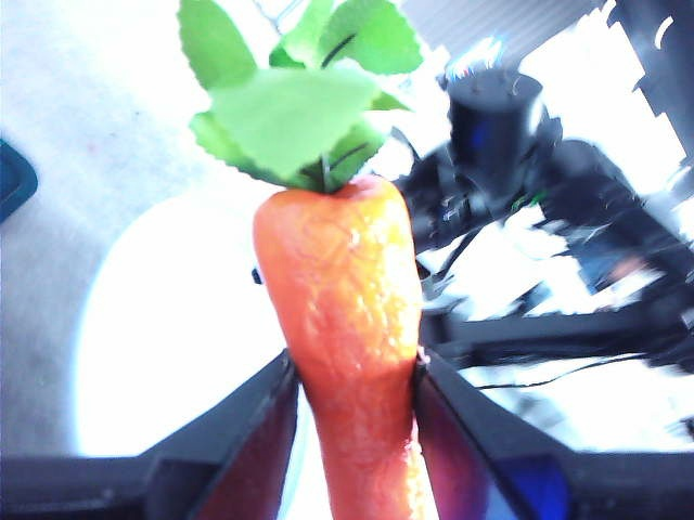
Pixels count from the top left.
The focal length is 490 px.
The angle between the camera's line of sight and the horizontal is 27°.
